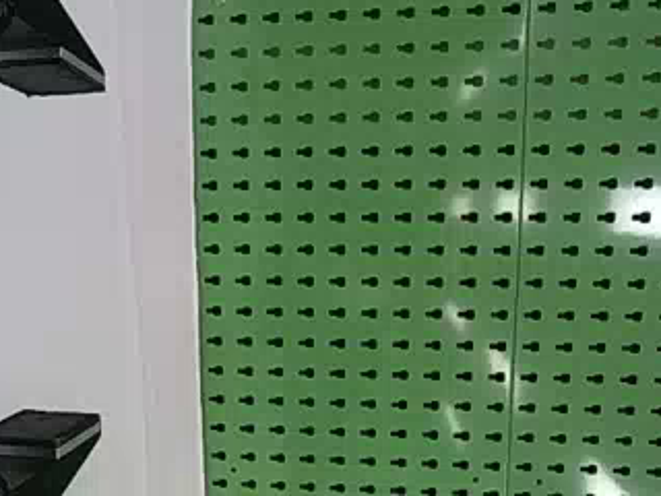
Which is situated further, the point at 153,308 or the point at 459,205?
the point at 459,205

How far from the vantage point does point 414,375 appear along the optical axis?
0.707 meters

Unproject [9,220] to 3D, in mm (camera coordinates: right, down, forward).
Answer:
(-323, -28, 434)

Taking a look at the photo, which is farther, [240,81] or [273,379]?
[273,379]

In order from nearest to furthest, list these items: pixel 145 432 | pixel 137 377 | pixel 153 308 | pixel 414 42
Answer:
pixel 137 377 < pixel 145 432 < pixel 153 308 < pixel 414 42

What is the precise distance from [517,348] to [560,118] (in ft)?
1.140

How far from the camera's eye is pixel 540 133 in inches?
26.03

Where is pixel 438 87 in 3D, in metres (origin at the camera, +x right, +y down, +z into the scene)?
(0.159, -0.235, 0.661)

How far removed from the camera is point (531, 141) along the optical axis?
26.10 inches

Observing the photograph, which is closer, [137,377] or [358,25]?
[137,377]

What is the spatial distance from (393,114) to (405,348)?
36.1 cm

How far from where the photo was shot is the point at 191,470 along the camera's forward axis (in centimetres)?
68.5

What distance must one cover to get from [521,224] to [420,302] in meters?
0.191

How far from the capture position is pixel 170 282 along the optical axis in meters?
0.655

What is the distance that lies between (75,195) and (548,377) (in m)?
0.701

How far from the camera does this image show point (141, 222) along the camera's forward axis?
0.610 metres

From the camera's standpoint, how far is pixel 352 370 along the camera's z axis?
0.711 metres

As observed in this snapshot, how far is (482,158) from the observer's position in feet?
2.192

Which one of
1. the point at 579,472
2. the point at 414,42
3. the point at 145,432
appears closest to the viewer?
the point at 145,432

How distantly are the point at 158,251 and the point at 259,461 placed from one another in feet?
1.273

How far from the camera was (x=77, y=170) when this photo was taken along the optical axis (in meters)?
0.466

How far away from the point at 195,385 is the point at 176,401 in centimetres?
6.4

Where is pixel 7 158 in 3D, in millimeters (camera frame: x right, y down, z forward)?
(-324, -90, 433)
